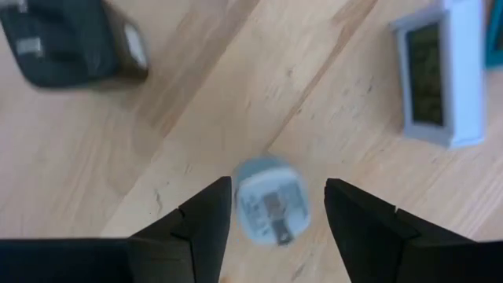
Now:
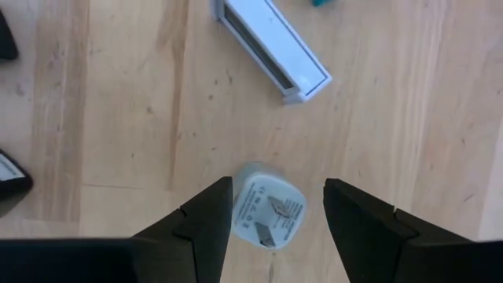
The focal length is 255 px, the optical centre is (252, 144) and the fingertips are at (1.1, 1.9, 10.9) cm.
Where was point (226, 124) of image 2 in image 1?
[344, 123]
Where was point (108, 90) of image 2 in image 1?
[264, 35]
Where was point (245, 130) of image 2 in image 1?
[355, 138]
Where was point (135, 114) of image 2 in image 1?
[275, 71]
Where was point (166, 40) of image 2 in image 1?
[341, 19]
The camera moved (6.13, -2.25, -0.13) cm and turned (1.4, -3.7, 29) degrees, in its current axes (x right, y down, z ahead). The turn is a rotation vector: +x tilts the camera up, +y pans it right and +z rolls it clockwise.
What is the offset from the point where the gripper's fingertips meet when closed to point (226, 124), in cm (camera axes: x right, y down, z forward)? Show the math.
Same point in image 1: (344, 123)
Lens distortion: small
Without the rotation = (344, 123) rotated by (-1.4, 3.7, -29) degrees = (341, 82)
Parallax in x = 341 - 226 = 115 px
Pixels from centre = 341 - 252 = 89 px
Depth = (focal length * move right - pixels from centre * move ahead) / parallax = (255 * 6.13 - 89 * (-0.13)) / 115 = (1563.15 - (-11.57)) / 115 = 1574.72 / 115 = 13.7 cm
Right of the camera = (x - centre x) * depth / focal length = (226 - 252) * 13.7 / 255 = -1.4 cm
Down from the camera = (y - centre y) * depth / focal length = (124 - 144) * 13.7 / 255 = -1.1 cm
Offset = (right, down, depth) - fingertips = (-1.4, -1.1, 13.7) - (1.1, 1.9, 10.9) = (-2.5, -3.0, 2.8) cm
Between the fingers? no
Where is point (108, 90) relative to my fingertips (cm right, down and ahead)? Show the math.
Same point in image 1: (264, 35)
Lens distortion: small
Without the rotation = (264, 35) rotated by (-1.4, 3.7, -29) degrees = (227, 46)
Parallax in x = 227 - 108 = 119 px
Pixels from centre = 227 - 252 = -25 px
Depth = (focal length * move right - pixels from centre * move ahead) / parallax = (255 * 6.13 - (-25) * (-0.13)) / 119 = (1563.15 - 3.25) / 119 = 1559.9 / 119 = 13.1 cm
Right of the camera = (x - centre x) * depth / focal length = (108 - 252) * 13.1 / 255 = -7.4 cm
Down from the camera = (y - centre y) * depth / focal length = (90 - 144) * 13.1 / 255 = -2.8 cm
Offset = (right, down, depth) - fingertips = (-7.4, -2.8, 13.1) - (1.1, 1.9, 10.9) = (-8.5, -4.7, 2.2) cm
Between the fingers? no
